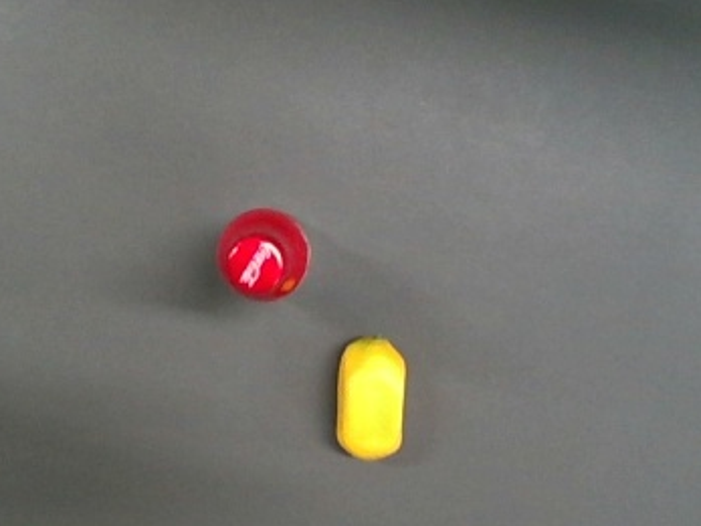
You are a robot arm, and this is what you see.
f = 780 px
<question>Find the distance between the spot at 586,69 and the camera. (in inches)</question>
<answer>21.6</answer>
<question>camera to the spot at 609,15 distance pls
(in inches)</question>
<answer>21.6</answer>
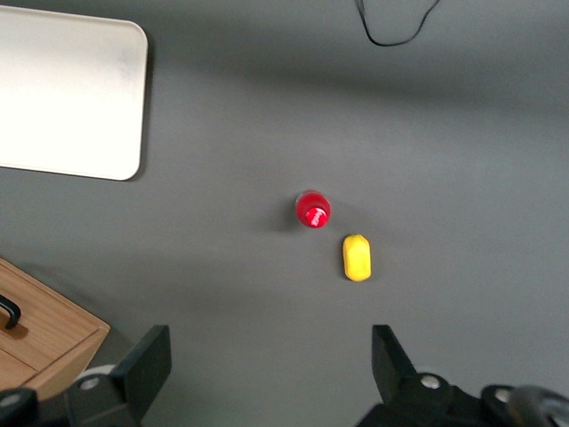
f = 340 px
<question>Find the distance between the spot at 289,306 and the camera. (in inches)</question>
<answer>24.8</answer>
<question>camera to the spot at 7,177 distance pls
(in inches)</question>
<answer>23.9</answer>
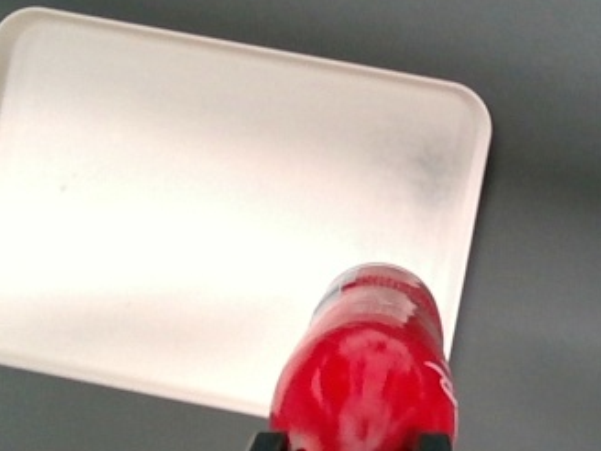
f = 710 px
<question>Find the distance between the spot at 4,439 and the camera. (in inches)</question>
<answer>22.1</answer>
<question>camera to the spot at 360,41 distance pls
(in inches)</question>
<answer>20.7</answer>
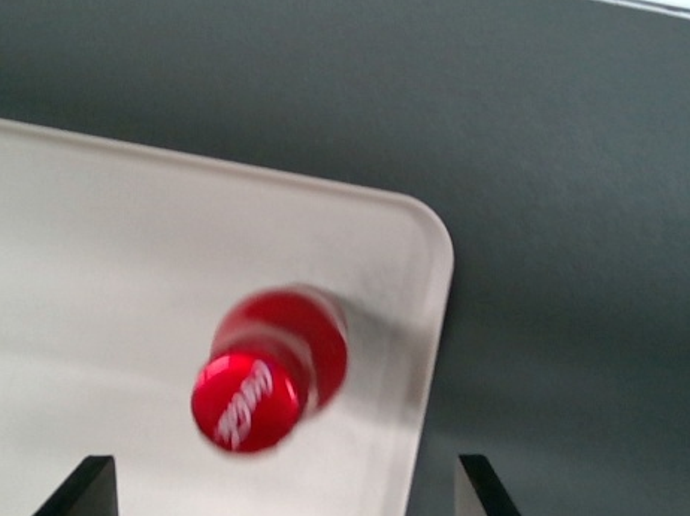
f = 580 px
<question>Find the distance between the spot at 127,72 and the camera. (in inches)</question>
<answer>12.6</answer>
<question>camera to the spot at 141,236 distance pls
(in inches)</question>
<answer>12.5</answer>
